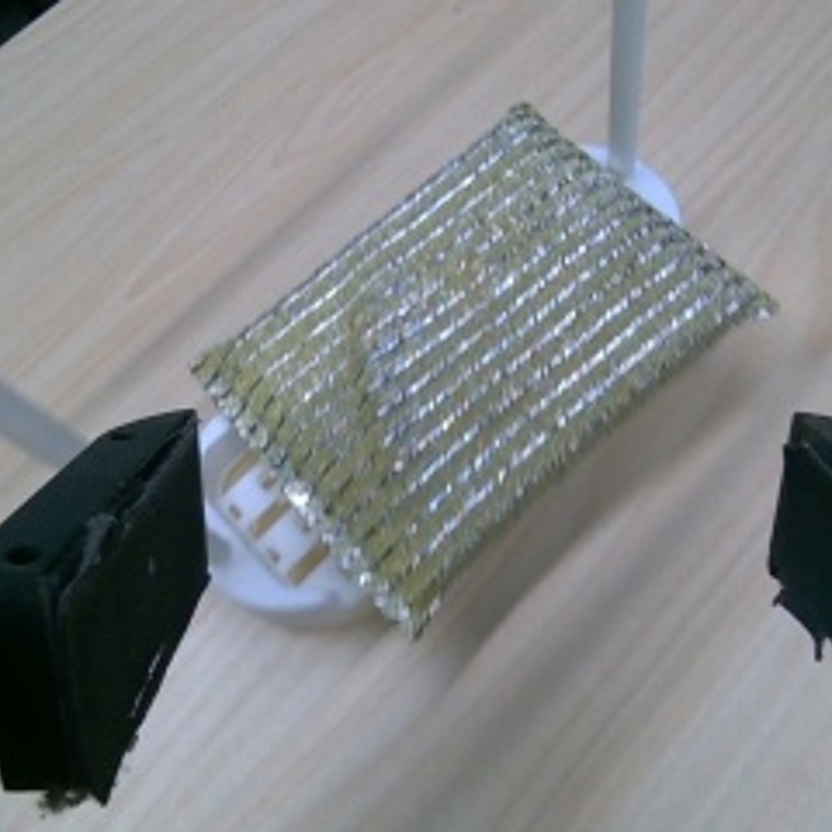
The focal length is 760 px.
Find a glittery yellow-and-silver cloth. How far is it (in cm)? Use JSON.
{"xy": [487, 327], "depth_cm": 18.9}
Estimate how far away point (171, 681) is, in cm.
20.6
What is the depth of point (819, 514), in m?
0.089
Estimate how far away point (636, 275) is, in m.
0.189
